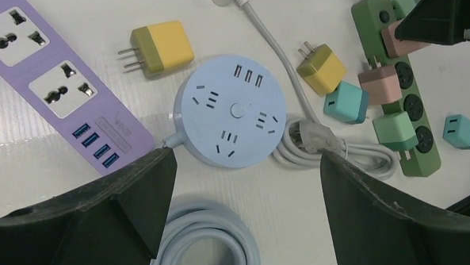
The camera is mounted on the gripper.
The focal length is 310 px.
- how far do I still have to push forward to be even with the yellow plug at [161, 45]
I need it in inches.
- 5.4in
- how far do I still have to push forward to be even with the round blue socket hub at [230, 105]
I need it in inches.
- 4.4in
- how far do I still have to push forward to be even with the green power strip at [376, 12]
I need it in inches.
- 10.9in
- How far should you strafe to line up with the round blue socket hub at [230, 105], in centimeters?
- 2.2cm to the left
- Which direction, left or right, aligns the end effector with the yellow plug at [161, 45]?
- left
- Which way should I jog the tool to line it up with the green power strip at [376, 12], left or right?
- right
